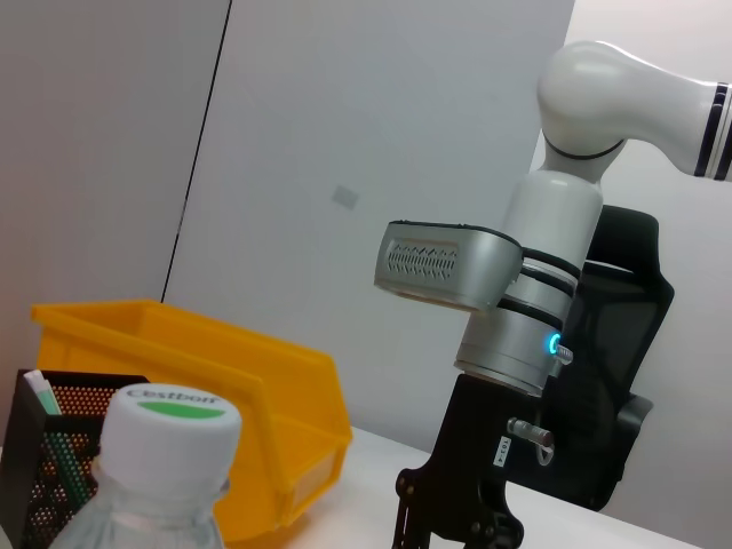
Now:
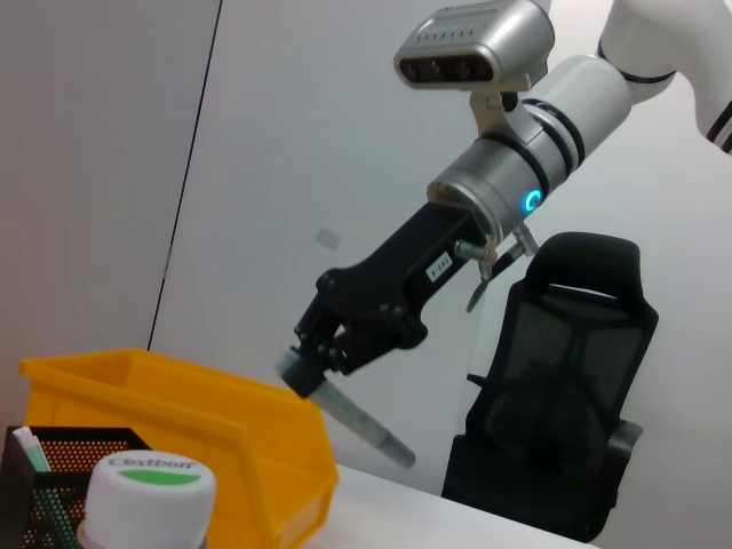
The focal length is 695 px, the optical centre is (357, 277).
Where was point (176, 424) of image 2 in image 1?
[191, 375]
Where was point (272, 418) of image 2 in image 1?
[287, 374]
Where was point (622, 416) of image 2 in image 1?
[633, 391]
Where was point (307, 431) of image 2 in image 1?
[322, 388]
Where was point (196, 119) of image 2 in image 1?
[213, 69]
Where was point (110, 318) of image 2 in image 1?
[123, 270]
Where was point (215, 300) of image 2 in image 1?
[229, 256]
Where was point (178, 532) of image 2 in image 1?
[202, 469]
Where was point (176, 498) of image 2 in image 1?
[201, 432]
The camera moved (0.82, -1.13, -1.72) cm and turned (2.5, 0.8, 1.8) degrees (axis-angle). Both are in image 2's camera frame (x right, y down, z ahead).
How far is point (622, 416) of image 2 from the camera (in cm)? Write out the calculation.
Same point in image 1: (633, 391)
Lens distortion: small
Corrected for the turn = (633, 391) rotated by (-2.5, -0.8, -1.8) degrees = (628, 413)
Disparity in x = 628 - 622 = 6 px, too small to triangulate
Estimated depth ≈ 239.4 cm
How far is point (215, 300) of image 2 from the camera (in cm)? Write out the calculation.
Same point in image 1: (229, 256)
Lens distortion: small
Corrected for the turn = (229, 256) rotated by (-2.5, -0.8, -1.8) degrees = (219, 291)
Disparity in y = 291 - 300 = -9 px, too small to triangulate
Estimated depth ≈ 88.8 cm
